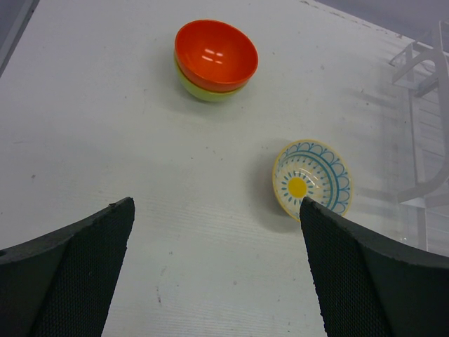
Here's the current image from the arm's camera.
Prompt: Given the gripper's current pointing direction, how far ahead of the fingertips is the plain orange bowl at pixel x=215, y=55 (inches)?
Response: 12.1 in

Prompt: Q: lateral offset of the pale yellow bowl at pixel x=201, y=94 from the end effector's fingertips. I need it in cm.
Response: left: 2.7 cm

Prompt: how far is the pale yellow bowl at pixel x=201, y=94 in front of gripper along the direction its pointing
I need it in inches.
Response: 9.6 in

